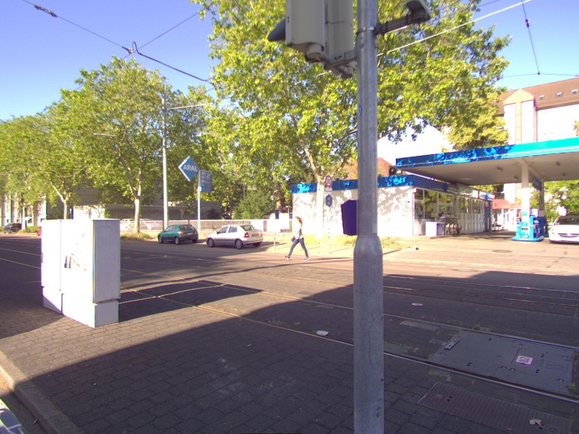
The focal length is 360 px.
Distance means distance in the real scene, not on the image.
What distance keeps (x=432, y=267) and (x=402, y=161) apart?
12825 mm

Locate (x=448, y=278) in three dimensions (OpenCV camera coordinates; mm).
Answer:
(3743, 1408, 8719)

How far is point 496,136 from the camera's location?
49146mm

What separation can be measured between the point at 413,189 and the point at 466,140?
106 ft

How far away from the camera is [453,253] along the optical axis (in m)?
16.2

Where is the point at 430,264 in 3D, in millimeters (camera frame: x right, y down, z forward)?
(5009, 1662, 13178)

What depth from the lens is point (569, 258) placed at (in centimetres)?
1389

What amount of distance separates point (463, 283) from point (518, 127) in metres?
52.9

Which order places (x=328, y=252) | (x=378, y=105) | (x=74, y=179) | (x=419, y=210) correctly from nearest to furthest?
(x=378, y=105) → (x=328, y=252) → (x=419, y=210) → (x=74, y=179)

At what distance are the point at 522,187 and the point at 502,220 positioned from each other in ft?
19.1

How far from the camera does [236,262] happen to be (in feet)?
40.5

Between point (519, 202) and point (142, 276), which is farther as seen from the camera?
point (519, 202)

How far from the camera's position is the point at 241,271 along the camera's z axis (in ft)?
32.7

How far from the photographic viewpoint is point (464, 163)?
72.5 feet

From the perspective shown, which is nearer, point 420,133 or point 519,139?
point 420,133

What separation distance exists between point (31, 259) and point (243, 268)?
946 centimetres

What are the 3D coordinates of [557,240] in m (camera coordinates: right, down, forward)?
(13.99, 1.21, 19.64)

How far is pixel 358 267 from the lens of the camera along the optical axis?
11153mm

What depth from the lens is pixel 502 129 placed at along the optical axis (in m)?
50.8

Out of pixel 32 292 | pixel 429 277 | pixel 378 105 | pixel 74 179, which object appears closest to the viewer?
pixel 378 105

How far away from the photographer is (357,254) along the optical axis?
17218 millimetres

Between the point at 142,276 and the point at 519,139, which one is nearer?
the point at 142,276

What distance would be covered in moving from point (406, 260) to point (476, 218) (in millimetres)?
25669
